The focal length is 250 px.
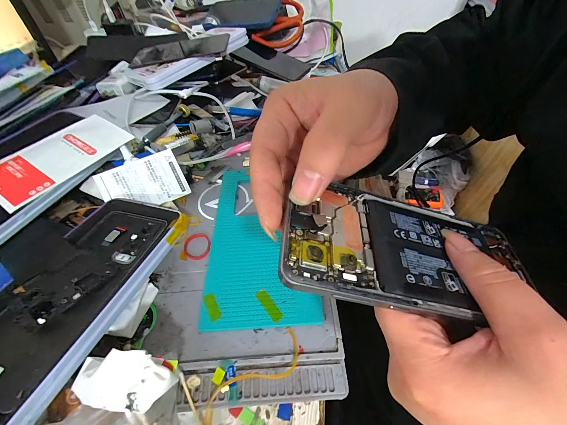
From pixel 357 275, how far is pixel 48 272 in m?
0.253

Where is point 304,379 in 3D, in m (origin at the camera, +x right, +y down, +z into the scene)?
(0.017, 0.133, 0.200)

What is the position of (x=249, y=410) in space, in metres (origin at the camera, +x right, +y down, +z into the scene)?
(-0.026, 0.150, 0.190)

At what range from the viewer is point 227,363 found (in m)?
0.203

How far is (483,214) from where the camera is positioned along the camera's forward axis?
2.524ft

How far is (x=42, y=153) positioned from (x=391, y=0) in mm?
1014

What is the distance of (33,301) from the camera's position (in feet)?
0.637

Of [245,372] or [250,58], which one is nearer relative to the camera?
[245,372]

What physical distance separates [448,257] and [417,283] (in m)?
0.033

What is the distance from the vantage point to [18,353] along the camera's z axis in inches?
6.94

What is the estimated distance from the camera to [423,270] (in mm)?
137

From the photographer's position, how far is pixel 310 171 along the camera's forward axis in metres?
0.129

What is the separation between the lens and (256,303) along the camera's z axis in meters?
0.230

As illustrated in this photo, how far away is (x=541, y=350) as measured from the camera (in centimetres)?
10.1

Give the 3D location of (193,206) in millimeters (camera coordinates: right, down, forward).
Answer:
(-110, -7, 304)

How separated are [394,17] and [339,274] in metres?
1.028

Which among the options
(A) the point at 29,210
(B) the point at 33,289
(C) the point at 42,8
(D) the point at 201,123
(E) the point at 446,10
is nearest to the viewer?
(B) the point at 33,289

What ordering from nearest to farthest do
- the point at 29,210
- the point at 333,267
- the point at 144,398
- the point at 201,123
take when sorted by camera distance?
the point at 333,267
the point at 144,398
the point at 29,210
the point at 201,123

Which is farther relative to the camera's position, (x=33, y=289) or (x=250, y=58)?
(x=250, y=58)

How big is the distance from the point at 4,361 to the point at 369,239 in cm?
25.8

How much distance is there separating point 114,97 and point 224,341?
41.5 cm

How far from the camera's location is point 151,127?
0.364 metres

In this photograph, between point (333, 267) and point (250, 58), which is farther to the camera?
point (250, 58)
